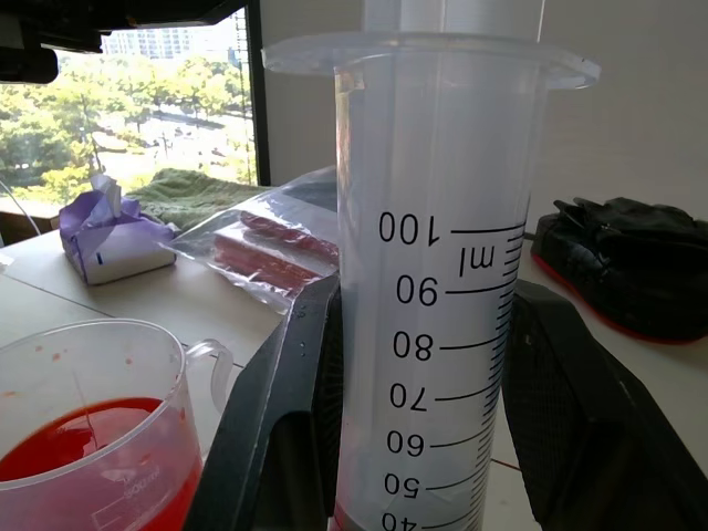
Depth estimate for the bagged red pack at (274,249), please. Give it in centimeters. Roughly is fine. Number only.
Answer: 43
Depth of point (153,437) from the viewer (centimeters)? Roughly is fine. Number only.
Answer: 16
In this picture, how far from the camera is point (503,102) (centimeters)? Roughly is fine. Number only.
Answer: 7
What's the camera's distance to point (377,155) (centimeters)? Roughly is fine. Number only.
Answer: 7
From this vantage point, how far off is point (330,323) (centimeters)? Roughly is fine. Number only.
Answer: 8
